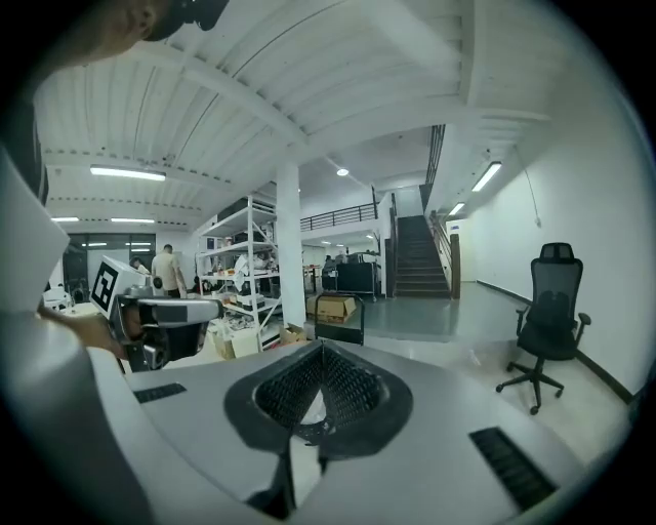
Q1. Point (399, 145) further away than point (315, 220)?
A) No
B) Yes
A1. A

Q2. Depth reading at point (317, 192)?
A) 26.7 feet
B) 58.1 feet
A2. A

Q3. Relative to the camera, is point (460, 194) farther off than point (241, 275)?
A) Yes
B) No
A3. A

Q4. Find the depth of point (257, 221).
A) 2.3 feet
B) 1.3 feet
C) 4.1 feet
D) 7.2 feet
A4. D

Q5. Is point (426, 227) less than 9 feet from the camera?
A) Yes
B) No
A5. B

Q6. Between point (317, 192) and point (460, 194), what's the distance?
A) 38.7 feet
B) 22.3 feet
A6. B

